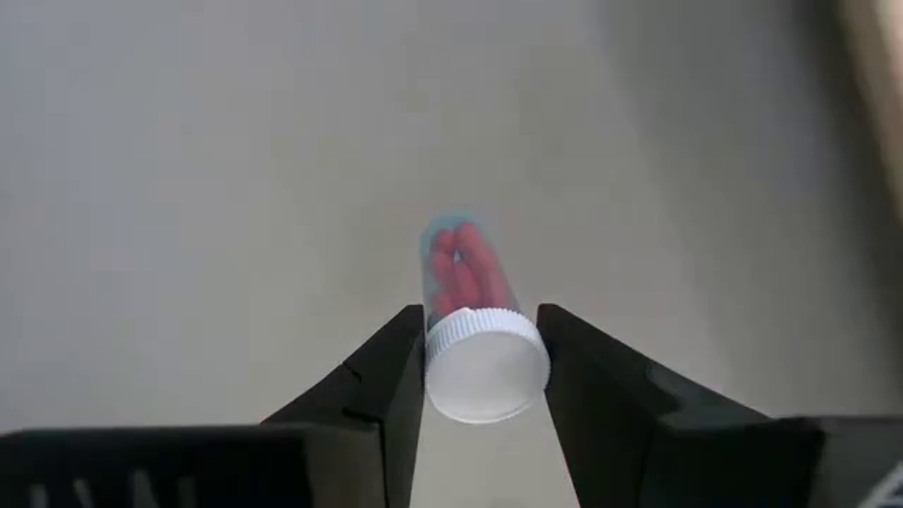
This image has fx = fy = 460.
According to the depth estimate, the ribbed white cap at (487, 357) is 0.09 m from the camera.
